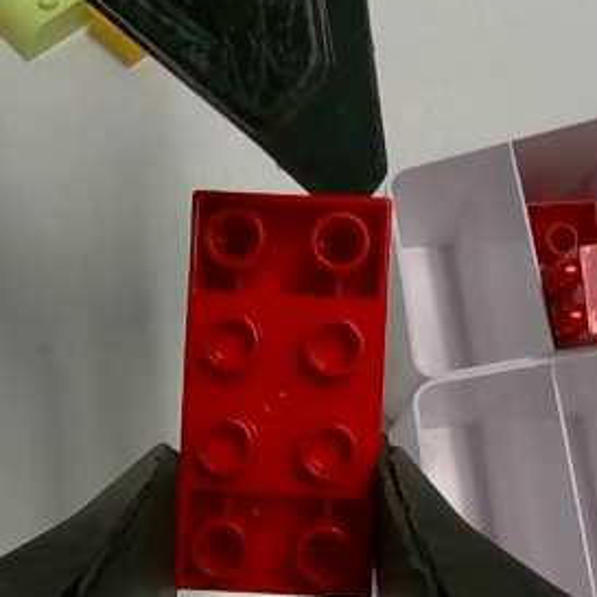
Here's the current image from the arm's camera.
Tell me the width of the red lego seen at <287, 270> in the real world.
3.0 centimeters.
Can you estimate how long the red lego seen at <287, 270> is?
6.1 centimeters.
